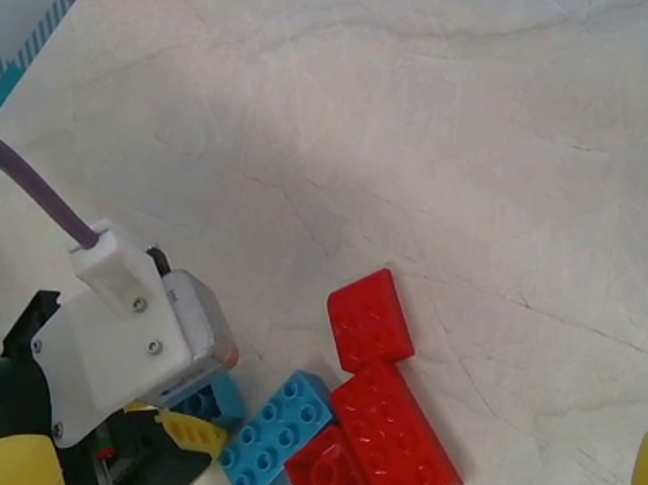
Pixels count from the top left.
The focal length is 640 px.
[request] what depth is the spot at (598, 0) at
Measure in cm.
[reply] It's about 32.0 cm away.
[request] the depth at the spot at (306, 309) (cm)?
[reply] The camera is 35.1 cm from the spot at (306, 309).
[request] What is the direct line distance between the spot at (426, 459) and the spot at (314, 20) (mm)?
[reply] Roughly 291 mm.
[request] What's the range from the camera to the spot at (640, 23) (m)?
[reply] 0.304 m or so.
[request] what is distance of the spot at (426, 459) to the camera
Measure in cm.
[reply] Approximately 27.2 cm.
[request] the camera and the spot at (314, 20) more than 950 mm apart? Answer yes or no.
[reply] No
